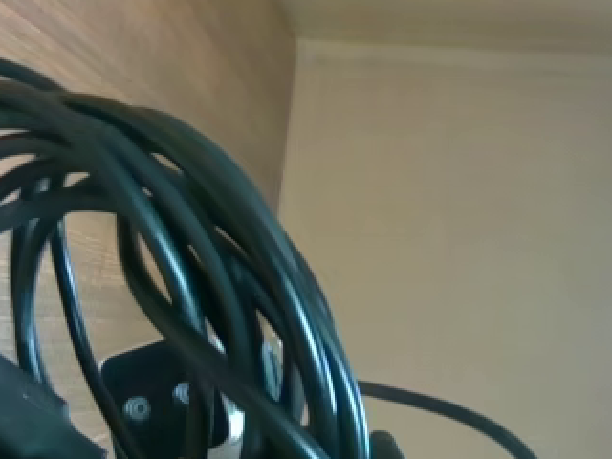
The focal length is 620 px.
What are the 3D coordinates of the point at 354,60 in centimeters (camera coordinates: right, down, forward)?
(7.4, -25.3, 92.9)

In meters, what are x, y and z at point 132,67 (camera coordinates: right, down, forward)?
(-0.133, -0.125, 0.490)

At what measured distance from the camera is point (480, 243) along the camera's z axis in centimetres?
86.7

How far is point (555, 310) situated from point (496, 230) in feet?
0.453

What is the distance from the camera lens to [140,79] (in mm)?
505

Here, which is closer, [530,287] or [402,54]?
[530,287]

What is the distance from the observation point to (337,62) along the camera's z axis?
36.78 inches

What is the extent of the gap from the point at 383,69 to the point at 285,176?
0.705 feet

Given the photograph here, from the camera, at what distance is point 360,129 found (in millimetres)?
920

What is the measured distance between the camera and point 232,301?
95 millimetres

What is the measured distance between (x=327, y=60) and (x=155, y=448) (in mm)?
803

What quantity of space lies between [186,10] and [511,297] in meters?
0.567

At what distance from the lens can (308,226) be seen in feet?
3.023

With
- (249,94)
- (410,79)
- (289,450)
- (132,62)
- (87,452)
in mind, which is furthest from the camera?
(410,79)

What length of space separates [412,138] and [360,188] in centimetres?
10.5

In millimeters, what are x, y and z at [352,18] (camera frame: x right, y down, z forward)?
(66, -291, 856)

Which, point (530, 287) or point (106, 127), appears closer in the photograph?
point (106, 127)

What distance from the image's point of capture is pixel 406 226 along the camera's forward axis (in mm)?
891

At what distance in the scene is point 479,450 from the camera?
0.841m

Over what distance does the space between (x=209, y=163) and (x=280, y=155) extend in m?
0.823

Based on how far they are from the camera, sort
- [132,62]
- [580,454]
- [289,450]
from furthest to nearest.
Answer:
1. [580,454]
2. [132,62]
3. [289,450]

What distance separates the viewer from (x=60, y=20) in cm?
40.0

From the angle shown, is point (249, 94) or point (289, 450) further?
point (249, 94)
